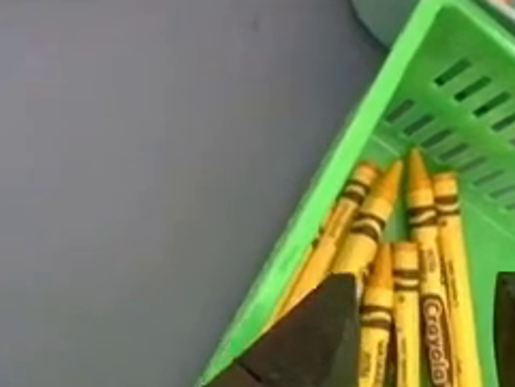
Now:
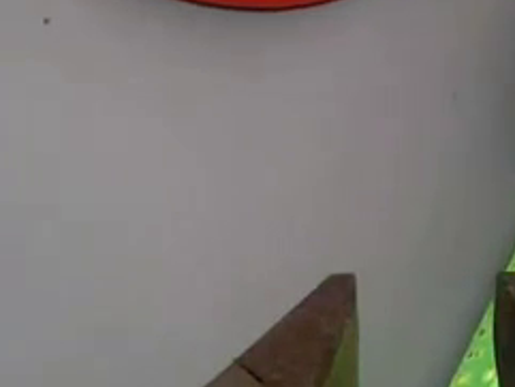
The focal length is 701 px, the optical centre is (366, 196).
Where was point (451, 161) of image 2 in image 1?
[247, 88]
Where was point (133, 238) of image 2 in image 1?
out of view
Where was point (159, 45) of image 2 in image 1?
out of view
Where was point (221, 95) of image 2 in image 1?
out of view
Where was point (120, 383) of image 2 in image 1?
out of view
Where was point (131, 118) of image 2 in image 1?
out of view
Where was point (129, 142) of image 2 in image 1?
out of view
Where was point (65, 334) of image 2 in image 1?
out of view
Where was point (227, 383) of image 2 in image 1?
on the gripper
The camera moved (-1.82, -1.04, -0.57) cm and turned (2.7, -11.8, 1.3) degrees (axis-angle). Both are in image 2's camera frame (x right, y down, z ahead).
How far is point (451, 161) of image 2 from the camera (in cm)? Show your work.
Same point in image 1: (247, 88)
Lens distortion: small
Corrected for the turn = (247, 88) rotated by (-2.7, 11.8, -1.3) degrees = (391, 124)
Parallax in x = 391 - 451 = -60 px
Pixels from centre = 391 - 366 = 25 px
Depth = (focal length * move right - pixels from centre * move ahead) / parallax = (701 * (-1.82) - 25 * (-0.57)) / (-60) = (-1275.82 - (-14.25)) / (-60) = -1261.57 / (-60) = 21.0 cm
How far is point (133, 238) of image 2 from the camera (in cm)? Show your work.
Same point in image 1: out of view, so can't triangulate
Depth by eye ≈ 17.9 cm
